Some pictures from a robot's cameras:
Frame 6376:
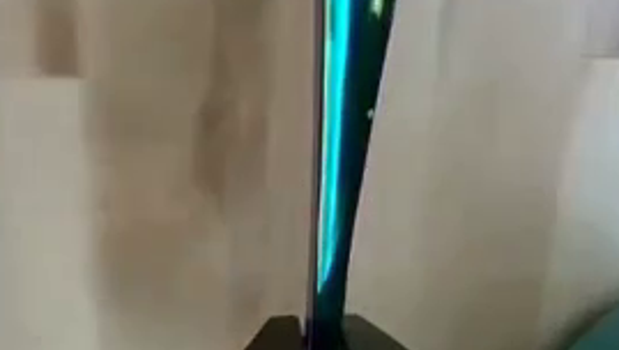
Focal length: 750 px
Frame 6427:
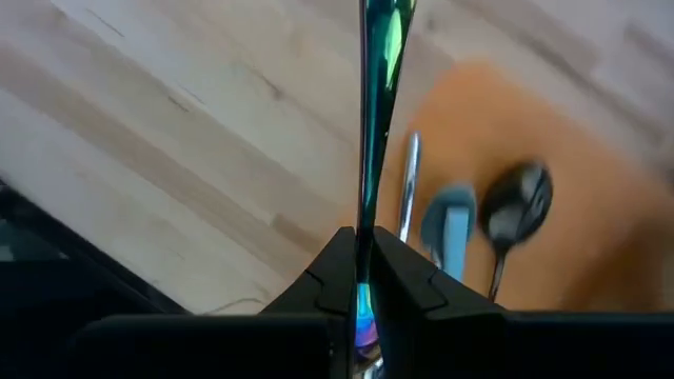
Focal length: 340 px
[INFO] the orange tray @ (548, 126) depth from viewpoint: 246 millimetres
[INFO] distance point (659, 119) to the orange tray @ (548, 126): 76 millimetres
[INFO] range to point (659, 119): 240 millimetres
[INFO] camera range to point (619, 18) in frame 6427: 234 millimetres
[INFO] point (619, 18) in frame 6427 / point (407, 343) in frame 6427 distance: 285 millimetres
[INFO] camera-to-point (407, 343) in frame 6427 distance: 72 millimetres
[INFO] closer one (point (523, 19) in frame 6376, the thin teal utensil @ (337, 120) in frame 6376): the thin teal utensil @ (337, 120) in frame 6376
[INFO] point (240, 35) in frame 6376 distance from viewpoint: 177 millimetres
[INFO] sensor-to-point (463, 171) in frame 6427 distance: 253 millimetres
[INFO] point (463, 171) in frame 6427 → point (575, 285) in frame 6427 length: 121 millimetres
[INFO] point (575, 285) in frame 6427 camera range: 254 millimetres
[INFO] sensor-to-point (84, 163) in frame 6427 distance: 271 millimetres
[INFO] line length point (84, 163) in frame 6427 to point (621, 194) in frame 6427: 409 millimetres
